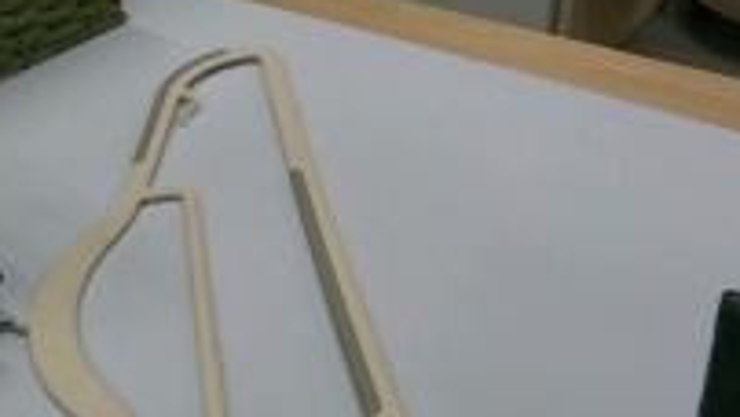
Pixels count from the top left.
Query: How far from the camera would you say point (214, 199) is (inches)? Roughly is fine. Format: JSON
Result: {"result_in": 14}
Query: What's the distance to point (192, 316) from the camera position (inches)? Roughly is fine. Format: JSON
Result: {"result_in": 12}
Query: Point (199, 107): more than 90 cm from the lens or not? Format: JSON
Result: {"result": false}
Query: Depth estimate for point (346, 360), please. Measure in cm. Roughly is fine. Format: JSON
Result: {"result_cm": 28}
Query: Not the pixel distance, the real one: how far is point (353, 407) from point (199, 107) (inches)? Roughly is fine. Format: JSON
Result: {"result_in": 9}
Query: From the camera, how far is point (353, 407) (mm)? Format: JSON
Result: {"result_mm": 262}
